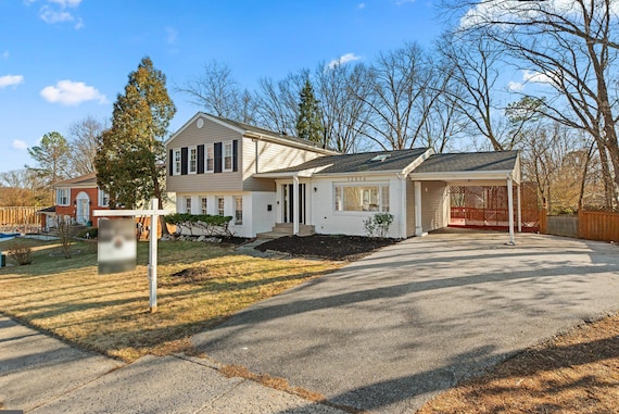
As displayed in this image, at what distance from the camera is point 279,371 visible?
12.5 feet

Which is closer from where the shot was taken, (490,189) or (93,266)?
(93,266)

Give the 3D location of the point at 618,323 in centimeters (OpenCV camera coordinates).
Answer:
(426, 160, 494)

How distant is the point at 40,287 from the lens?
8.54m

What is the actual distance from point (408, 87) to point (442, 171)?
1845cm

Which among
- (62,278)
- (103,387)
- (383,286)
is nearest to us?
(103,387)

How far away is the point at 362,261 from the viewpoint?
1017cm

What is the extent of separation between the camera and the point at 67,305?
6705 mm

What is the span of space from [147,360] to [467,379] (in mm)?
3639

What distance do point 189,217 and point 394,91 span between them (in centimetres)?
2160

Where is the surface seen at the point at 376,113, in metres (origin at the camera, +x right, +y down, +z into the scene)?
(6.00, -8.47, 31.13)

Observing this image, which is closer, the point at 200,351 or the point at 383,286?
the point at 200,351

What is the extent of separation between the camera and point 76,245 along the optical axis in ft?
58.6

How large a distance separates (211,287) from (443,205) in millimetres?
15787

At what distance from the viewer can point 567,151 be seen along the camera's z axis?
24.7m

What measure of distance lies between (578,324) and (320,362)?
143 inches

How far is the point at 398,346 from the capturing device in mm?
4327

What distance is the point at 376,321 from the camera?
5219mm

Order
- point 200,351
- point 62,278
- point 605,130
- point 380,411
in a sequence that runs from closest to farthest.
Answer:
point 380,411, point 200,351, point 62,278, point 605,130

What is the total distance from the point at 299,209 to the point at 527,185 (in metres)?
14.6

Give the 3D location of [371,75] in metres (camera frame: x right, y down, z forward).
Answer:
(5.56, -11.79, 30.75)

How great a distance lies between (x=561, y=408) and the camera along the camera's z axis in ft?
9.82

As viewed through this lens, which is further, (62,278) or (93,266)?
(93,266)
